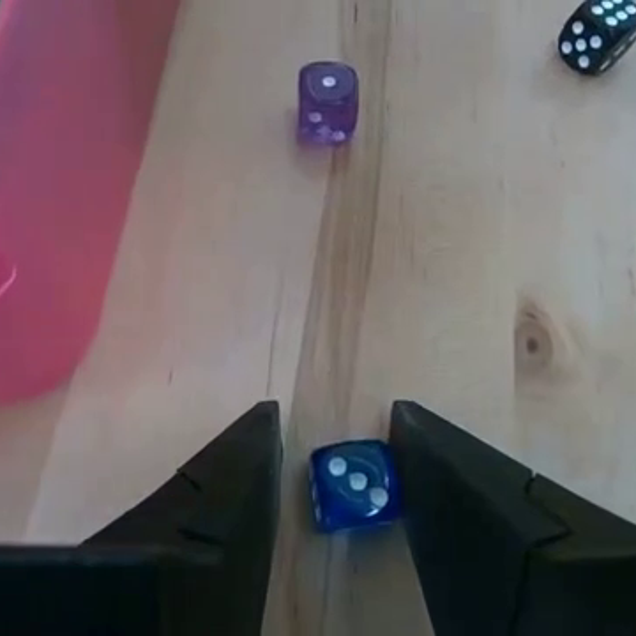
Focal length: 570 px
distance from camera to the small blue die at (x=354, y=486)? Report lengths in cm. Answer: 9.8 cm
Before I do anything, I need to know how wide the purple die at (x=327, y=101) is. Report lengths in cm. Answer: 1.3 cm
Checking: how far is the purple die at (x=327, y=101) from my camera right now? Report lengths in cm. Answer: 12.5 cm
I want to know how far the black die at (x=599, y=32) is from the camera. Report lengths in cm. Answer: 13.8 cm
